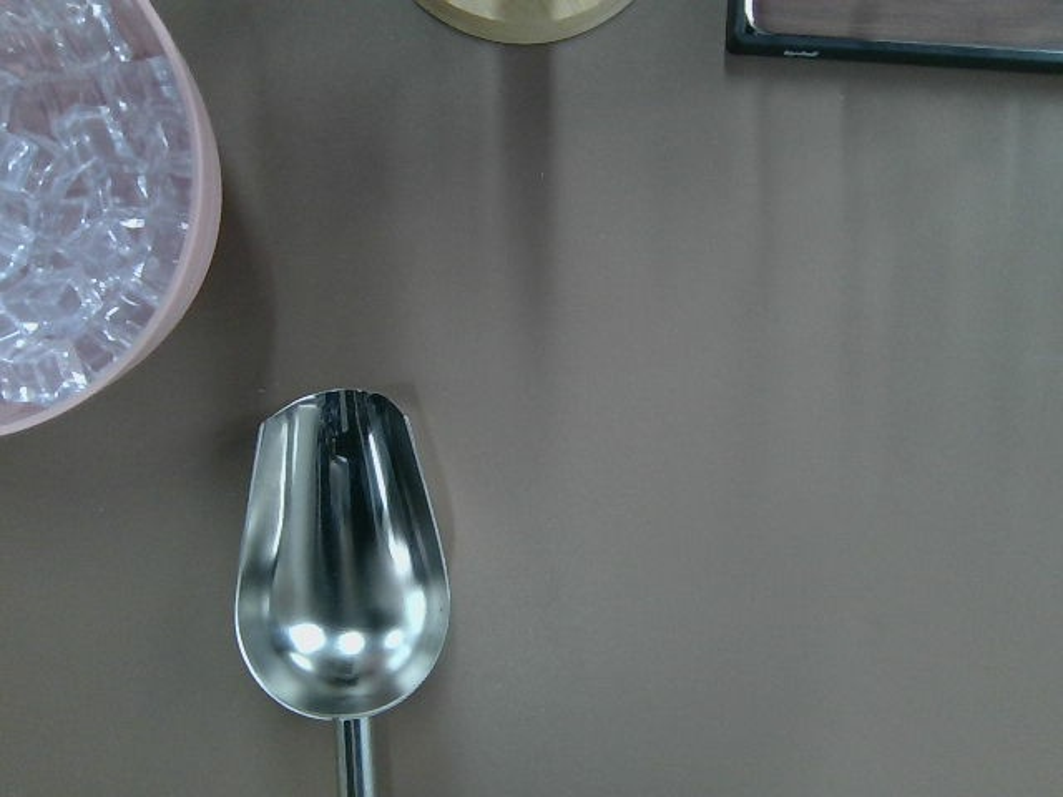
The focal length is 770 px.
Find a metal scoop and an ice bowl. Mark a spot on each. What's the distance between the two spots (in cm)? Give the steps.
Metal scoop: pixel (341, 588), depth: about 35.2 cm
Ice bowl: pixel (108, 150), depth: about 31.3 cm
Offset in the image plane: about 20.8 cm
Depth offset = 35.2 - 31.3 = 3.9 cm
Total distance = sqrt(offset in the image plane^2 + depth offset^2) = sqrt(20.8^2 + 3.9^2) = 21.2 cm
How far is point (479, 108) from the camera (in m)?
0.364
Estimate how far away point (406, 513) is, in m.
0.359
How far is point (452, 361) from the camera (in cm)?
37.5
